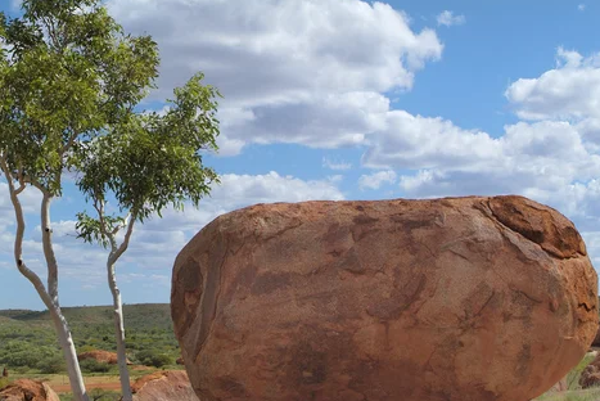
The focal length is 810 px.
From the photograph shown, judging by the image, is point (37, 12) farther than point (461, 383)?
Yes

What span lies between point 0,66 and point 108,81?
267 cm

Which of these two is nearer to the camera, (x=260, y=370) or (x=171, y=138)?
(x=260, y=370)

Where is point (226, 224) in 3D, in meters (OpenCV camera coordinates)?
(-1.04, 0.34, 11.42)

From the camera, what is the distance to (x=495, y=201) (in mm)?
11178

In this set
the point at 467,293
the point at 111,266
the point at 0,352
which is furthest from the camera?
the point at 0,352

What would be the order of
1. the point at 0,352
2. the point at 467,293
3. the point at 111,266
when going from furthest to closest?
1. the point at 0,352
2. the point at 111,266
3. the point at 467,293

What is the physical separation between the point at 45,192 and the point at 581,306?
10131 mm

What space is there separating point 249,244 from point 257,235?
0.16 m

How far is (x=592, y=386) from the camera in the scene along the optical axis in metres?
25.1

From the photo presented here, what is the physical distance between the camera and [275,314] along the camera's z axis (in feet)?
34.8

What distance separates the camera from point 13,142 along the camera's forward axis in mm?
15086

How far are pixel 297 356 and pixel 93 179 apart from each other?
292 inches

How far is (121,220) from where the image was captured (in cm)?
1634

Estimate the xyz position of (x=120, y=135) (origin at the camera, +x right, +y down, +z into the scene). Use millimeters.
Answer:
(-3625, -1307, 16242)

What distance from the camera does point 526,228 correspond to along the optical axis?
11013 mm

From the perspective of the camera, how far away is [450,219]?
10.7 metres

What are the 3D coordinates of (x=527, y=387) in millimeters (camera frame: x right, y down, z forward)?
(3117, 2564, 11089)

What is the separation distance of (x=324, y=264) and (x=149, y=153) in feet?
21.2

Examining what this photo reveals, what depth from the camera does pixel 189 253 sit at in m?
12.1

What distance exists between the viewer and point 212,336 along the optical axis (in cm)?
1093

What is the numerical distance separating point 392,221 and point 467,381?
7.72 feet

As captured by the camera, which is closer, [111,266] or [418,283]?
[418,283]
